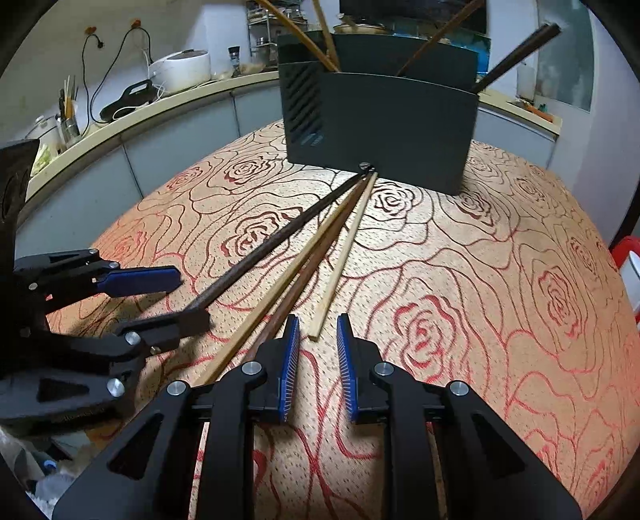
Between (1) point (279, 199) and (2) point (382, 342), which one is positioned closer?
(2) point (382, 342)

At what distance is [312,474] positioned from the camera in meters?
0.077

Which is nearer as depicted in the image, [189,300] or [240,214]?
[189,300]

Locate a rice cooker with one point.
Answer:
[180, 70]

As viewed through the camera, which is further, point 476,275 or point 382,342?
point 476,275

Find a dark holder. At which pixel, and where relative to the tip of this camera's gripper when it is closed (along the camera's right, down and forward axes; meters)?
[380,124], offset (0.061, -0.172, 0.080)

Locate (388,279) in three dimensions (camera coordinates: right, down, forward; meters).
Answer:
(0.045, 0.011, 0.153)

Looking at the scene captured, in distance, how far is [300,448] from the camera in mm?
87

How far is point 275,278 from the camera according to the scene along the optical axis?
157 millimetres

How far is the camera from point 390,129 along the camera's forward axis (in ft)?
0.684

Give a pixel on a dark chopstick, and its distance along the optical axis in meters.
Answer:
(272, 244), 0.178 meters

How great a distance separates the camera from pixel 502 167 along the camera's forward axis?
302mm

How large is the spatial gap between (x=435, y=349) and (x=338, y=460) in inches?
3.02

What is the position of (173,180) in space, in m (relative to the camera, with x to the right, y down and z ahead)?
(-0.199, -0.115, 0.286)

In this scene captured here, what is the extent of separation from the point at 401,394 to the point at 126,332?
0.117 meters

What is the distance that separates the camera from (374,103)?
0.196 meters

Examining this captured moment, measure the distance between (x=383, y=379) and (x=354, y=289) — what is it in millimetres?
80

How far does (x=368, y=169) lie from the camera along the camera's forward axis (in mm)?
249

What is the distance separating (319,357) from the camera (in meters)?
0.119

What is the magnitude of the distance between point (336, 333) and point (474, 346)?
0.267 feet
